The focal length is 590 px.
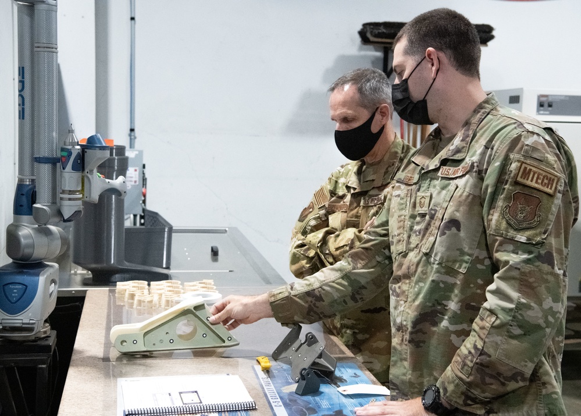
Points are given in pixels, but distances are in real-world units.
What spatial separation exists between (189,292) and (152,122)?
265 centimetres

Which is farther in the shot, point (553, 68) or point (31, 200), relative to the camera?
point (553, 68)

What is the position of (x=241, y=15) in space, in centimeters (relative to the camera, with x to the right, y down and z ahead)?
(-37, -147, 452)

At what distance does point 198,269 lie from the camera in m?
2.67

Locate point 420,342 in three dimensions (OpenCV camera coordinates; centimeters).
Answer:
(29, 30, 133)

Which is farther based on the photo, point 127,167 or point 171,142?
point 171,142

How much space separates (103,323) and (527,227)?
1.28 metres

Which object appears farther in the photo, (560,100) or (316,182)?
(316,182)

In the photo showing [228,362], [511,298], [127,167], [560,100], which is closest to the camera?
[511,298]

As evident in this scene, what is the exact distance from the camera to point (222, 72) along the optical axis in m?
4.54

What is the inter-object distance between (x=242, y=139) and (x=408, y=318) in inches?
135

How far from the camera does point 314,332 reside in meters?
1.86

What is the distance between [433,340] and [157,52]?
3656 mm

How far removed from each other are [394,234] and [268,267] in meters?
1.38

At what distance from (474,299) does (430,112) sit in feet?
1.58

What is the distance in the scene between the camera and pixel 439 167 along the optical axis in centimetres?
137

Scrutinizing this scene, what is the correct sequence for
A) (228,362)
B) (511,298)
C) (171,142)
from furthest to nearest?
(171,142)
(228,362)
(511,298)

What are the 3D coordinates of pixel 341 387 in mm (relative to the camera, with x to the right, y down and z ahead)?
(118, 415, 1370)

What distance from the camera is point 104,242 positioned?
2.29m

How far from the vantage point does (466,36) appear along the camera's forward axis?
138 cm

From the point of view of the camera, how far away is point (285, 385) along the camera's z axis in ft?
4.57

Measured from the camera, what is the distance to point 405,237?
55.3 inches

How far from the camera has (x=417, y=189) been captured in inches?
56.0
